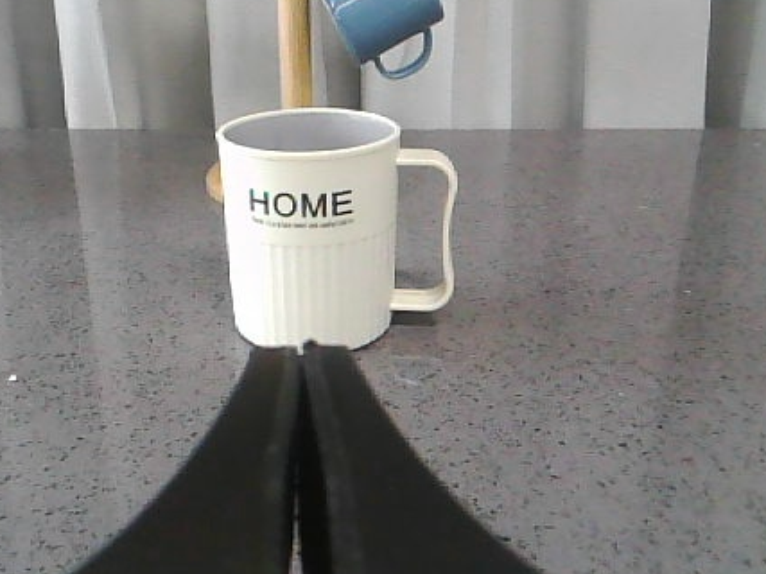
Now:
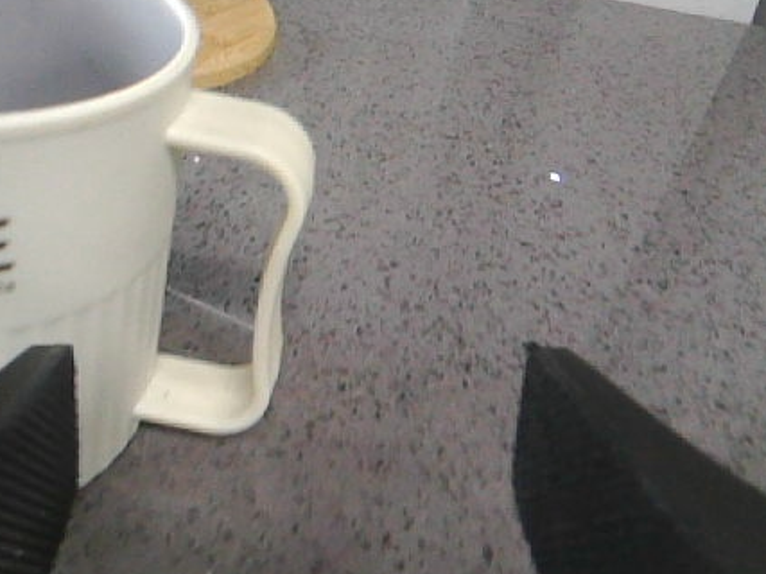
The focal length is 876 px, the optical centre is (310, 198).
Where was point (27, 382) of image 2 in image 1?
on the gripper
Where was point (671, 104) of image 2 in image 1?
[649, 175]
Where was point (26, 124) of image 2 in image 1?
[357, 150]
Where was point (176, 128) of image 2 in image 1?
[398, 159]
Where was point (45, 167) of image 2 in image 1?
[363, 167]
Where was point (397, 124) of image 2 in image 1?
[480, 205]
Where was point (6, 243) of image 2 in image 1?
[350, 200]
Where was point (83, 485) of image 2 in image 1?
[373, 341]
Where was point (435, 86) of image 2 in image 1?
[497, 186]
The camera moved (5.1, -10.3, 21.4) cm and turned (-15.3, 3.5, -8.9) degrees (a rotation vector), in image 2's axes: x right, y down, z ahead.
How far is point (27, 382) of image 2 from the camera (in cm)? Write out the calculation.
Same point in image 1: it moves with the camera, so can't triangulate
Estimated depth ≈ 9.9 cm
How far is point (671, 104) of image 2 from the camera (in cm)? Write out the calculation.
Same point in image 1: (649, 175)
Lens distortion: small
Corrected for the turn = (649, 175) rotated by (15.3, -3.5, 8.9) degrees = (617, -12)
Disparity in y = -12 - 104 = -116 px
Pixels from centre = -12 - 198 = -210 px
Depth = (focal length × move down - pixels from centre × move ahead) / disparity = (876 × (-10.3) - (-210) × 21.4) / (-116) = (-9022.8 - (-4494)) / (-116) = -4528.8 / (-116) = 39.0 cm
